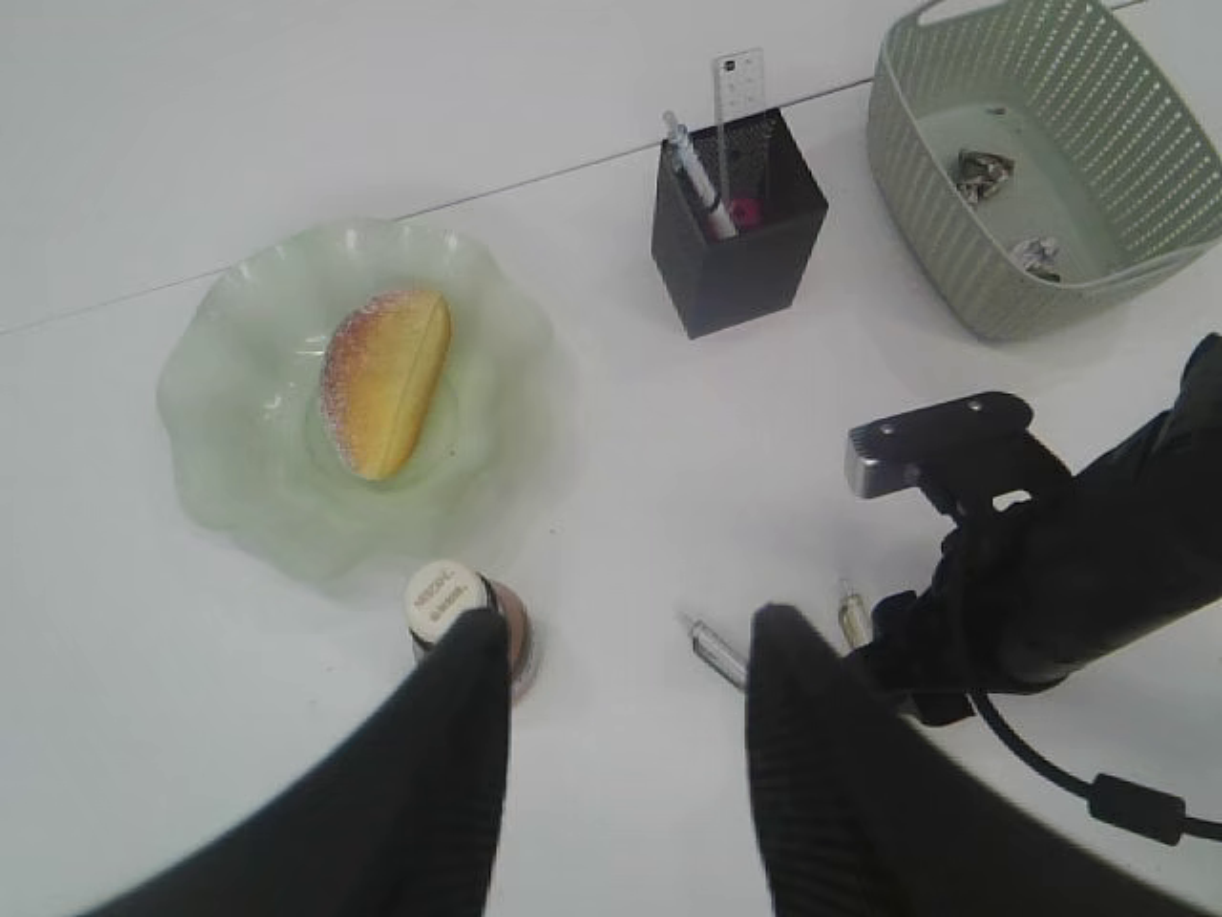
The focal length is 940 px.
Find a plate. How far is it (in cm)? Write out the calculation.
Location: (260, 476)
Edges: (224, 530), (479, 243)
Size in the image = √((479 − 224)² + (530 − 243)²) = 384 px
Real size ≈ 21.6 cm
Depth = focal length × real size ÷ size in the image = 940 × 21.6 ÷ 384 = 52.9 cm
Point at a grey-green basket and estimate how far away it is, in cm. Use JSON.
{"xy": [1045, 85], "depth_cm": 64.1}
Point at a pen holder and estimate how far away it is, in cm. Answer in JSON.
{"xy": [739, 277], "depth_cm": 53.9}
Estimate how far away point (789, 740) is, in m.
0.097
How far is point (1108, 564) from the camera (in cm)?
31.3
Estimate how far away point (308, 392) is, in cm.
57.5
